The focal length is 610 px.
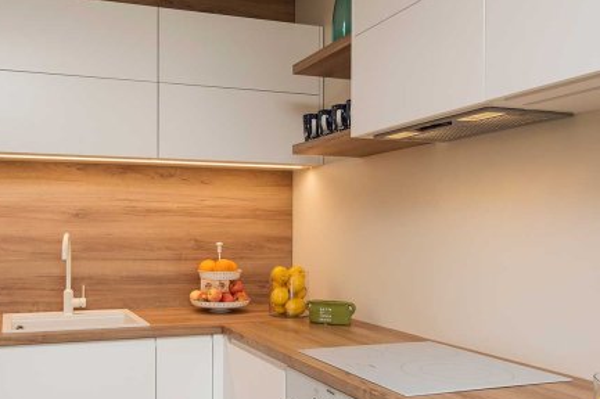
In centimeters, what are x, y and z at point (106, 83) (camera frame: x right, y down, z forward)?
(-81, -48, 250)

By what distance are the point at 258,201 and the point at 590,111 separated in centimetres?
172

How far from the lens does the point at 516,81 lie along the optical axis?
147cm

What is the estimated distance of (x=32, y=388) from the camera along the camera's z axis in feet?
6.93

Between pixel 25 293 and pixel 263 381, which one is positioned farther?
pixel 25 293

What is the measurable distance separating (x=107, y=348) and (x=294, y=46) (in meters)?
1.59

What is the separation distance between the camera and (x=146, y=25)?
2594 mm

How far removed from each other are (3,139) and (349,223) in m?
1.49

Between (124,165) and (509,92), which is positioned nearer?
(509,92)

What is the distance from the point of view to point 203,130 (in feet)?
8.83

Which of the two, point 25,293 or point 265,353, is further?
point 25,293

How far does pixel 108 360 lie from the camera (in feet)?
7.34

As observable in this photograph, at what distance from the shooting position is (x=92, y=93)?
248 cm

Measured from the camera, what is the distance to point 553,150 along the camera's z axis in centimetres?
185

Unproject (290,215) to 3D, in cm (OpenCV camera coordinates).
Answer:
(-6, 9, 323)

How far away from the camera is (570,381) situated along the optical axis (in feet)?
5.48

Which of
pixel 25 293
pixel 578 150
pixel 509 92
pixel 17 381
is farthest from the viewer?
pixel 25 293

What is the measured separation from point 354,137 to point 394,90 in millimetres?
286

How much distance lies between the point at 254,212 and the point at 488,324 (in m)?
1.43

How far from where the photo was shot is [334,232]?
285 cm

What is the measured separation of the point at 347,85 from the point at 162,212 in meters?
1.04

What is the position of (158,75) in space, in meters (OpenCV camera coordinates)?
(-0.61, -0.53, 2.61)

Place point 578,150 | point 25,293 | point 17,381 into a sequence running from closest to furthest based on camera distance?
point 578,150
point 17,381
point 25,293
